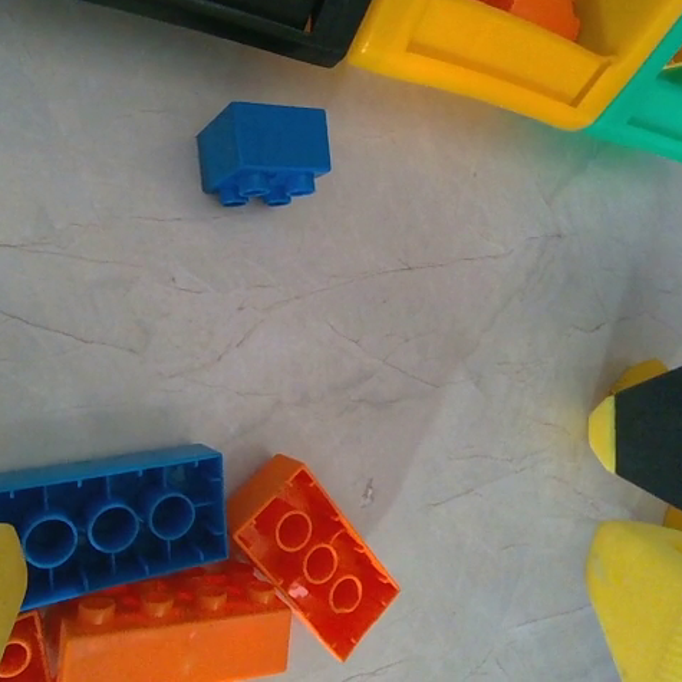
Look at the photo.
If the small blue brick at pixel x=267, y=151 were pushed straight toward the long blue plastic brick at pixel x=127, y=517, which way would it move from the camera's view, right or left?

left

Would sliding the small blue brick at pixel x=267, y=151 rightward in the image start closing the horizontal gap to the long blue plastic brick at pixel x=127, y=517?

no

